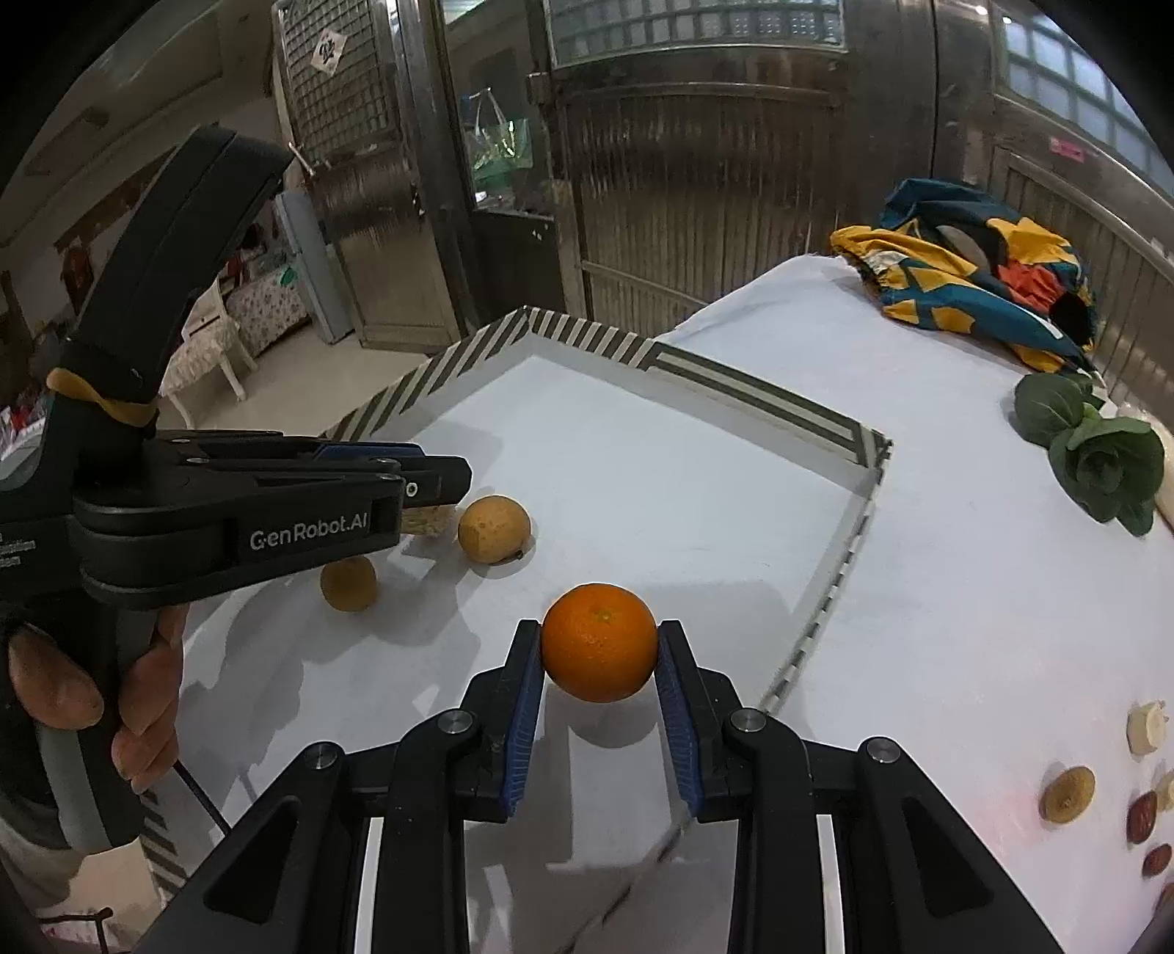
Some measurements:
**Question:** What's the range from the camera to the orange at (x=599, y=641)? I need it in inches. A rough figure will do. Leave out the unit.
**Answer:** 4

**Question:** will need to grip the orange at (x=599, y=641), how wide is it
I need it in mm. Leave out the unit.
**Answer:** 30

